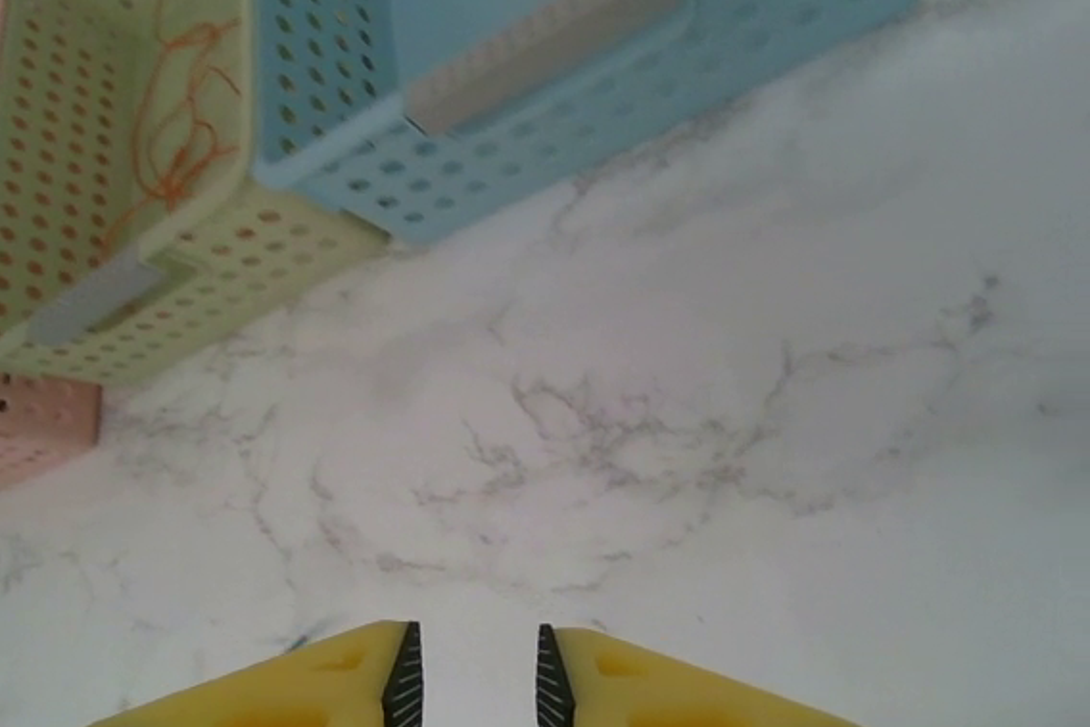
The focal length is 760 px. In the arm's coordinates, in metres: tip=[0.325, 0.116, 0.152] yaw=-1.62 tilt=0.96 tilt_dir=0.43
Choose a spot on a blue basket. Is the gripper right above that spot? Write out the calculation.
Blue basket: at (496, 104)
Spot straight below the gripper: (774, 655)
Error right in the image ~ -0.039 m
Error up in the image ~ 0.150 m
Image right, in the arm's axes = (cos(yaw), sin(yaw)) = (cos(-1.62), sin(-1.62)) = (-0.049, -0.999)
Image up, in the arm's axes = (-sin(yaw), cos(yaw)) = (0.999, -0.049)
Move = error right * image right + error up * image up = -0.039 * (-0.049, -0.999) + 0.150 * (0.999, -0.049) = (0.152, 0.032) m
Goal = tip + move = (0.325, 0.116) + (0.152, 0.032) = (0.477, 0.148) m
Distance to move = sqrt(0.152**2 + 0.032**2) = 0.155 m
Lined up (within 0.02 m)? 0.155 >= 0.02, so no
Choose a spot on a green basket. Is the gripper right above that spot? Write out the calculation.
Green basket: at (98, 282)
Spot straight below the gripper: (774, 655)
Error right in the image ~ -0.214 m
Error up in the image ~ 0.136 m
Image right, in the arm's axes = (cos(yaw), sin(yaw)) = (cos(-1.62), sin(-1.62)) = (-0.049, -0.999)
Image up, in the arm's axes = (-sin(yaw), cos(yaw)) = (0.999, -0.049)
Move = error right * image right + error up * image up = -0.214 * (-0.049, -0.999) + 0.136 * (0.999, -0.049) = (0.146, 0.207) m
Goal = tip + move = (0.325, 0.116) + (0.146, 0.207) = (0.471, 0.323) m
Distance to move = sqrt(0.146**2 + 0.207**2) = 0.253 m
Lined up (within 0.02 m)? 0.253 >= 0.02, so no
